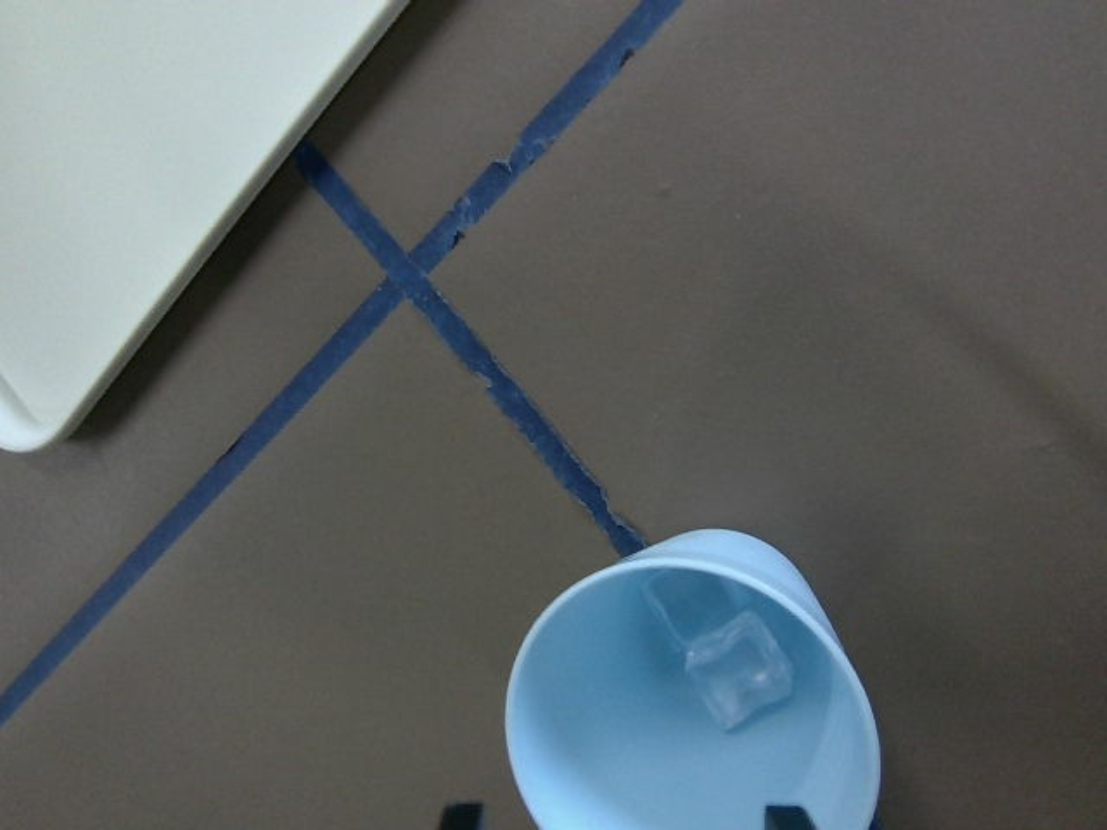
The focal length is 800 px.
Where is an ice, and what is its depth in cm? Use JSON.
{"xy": [735, 664], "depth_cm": 23.0}
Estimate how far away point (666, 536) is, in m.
0.245
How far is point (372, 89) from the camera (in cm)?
26.5
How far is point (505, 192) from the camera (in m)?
0.253
